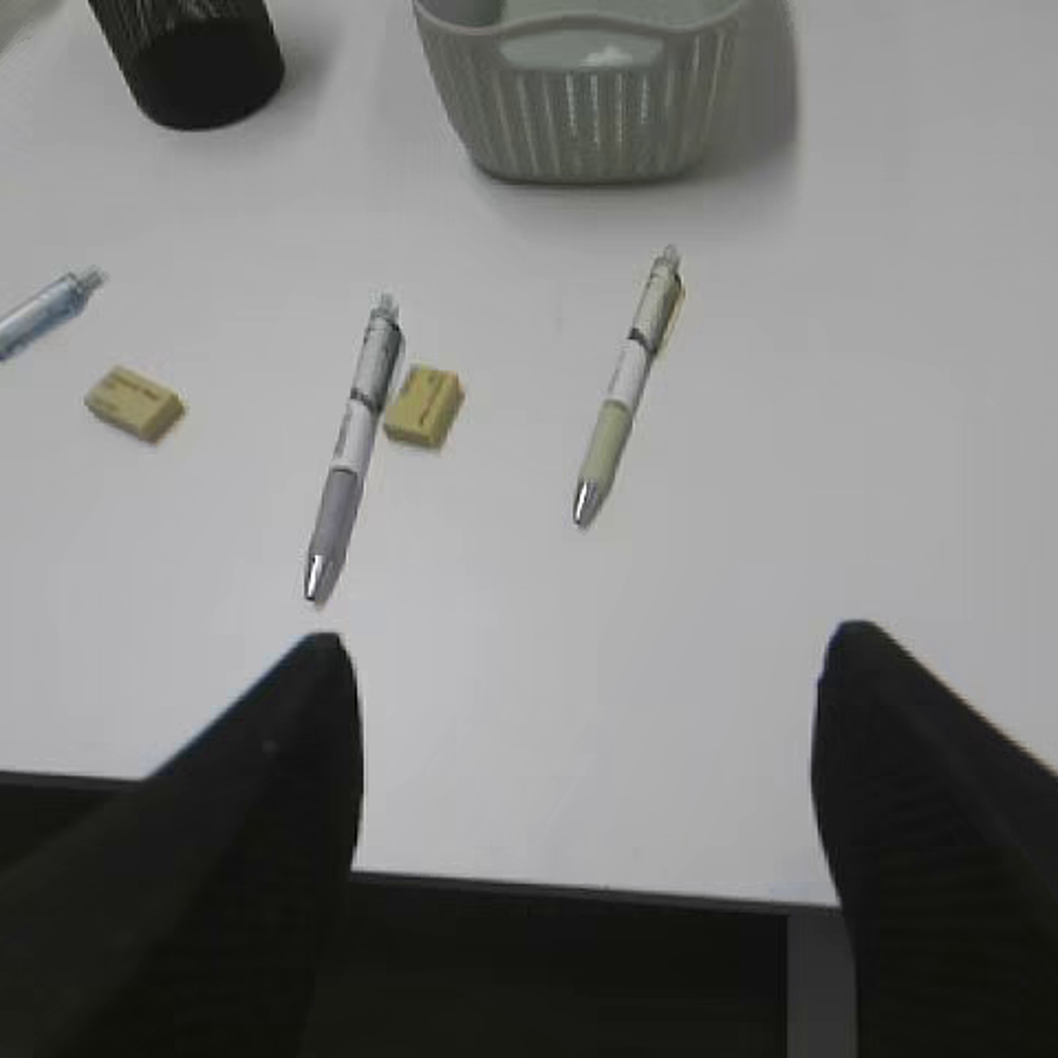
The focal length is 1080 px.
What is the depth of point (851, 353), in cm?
45.6
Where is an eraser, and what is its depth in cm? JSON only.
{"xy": [128, 402], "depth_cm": 44.0}
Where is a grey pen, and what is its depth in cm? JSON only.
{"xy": [60, 298], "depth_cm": 47.6}
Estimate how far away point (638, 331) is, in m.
0.453
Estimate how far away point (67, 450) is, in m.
0.441
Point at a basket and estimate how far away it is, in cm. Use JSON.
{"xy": [560, 89], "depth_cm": 45.3}
